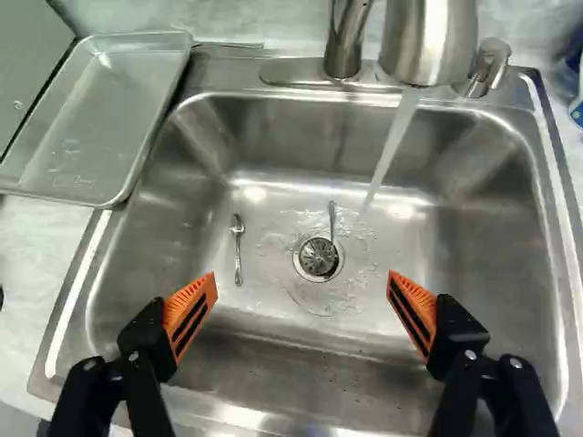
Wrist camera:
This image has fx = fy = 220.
Which is more close to camera, the surface at column 69, row 411 or the drain strainer seen at column 319, row 256? Answer: the surface at column 69, row 411
Is the surface at column 478, row 198 nearer the camera than the sink seen at column 496, row 259 is? (yes/no) Answer: no
Let me know the depth of the spoon seen at column 237, row 250. Report lengths in centimeters. No need to be exact. Answer: 49 cm
Looking at this photo, what's the depth of the surface at column 428, row 183? Report lengths in centimeters. No need to be exact. Answer: 43 cm
Find the depth of the surface at column 208, row 321. Report lengths in centimeters. No need to be exact. Answer: 43 cm
What's the distance from my viewpoint to the faucet seen at column 428, row 40? Report lengths in centimeters. No need to be exact. Answer: 11 cm
how far apart the sink seen at column 496, row 259 and the tray seen at column 108, row 114
Report lengths in centimeters. No need to be exact. Answer: 64 cm
How far does the tray seen at column 108, row 114 lie from the point of view of this shot? Report lengths in centimeters. No need to be exact. Answer: 35 cm
